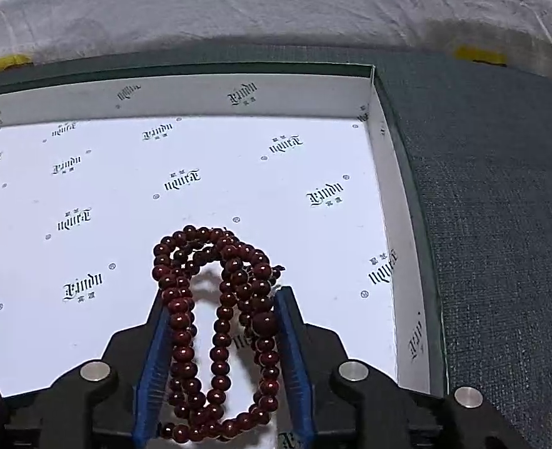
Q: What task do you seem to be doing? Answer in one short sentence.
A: I seem to be picking up a string of dark red beads from a white box or placing it there.
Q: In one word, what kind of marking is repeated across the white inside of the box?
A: Lettering
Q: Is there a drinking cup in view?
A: No, there isn't.
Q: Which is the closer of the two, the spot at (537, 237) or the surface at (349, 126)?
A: spot at (537, 237)
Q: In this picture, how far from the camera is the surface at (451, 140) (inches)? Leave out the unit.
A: 9.1
